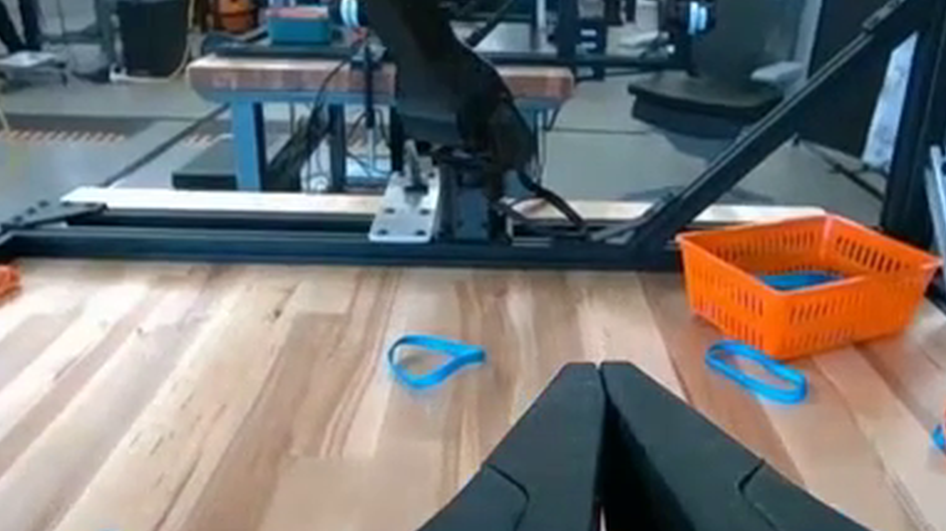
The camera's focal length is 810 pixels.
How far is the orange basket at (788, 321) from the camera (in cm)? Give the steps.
Actual span ≈ 16.9 cm
Edges: (689, 302), (938, 270)
Span in pixels = √((938 − 689)² + (302 − 270)²) = 251 px
Distance from the camera = focal length × actual span ÷ span in pixels = 810 × 16.9 ÷ 251 = 54.5 cm
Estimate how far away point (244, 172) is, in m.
1.691
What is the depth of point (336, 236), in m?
0.659
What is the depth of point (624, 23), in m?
2.007
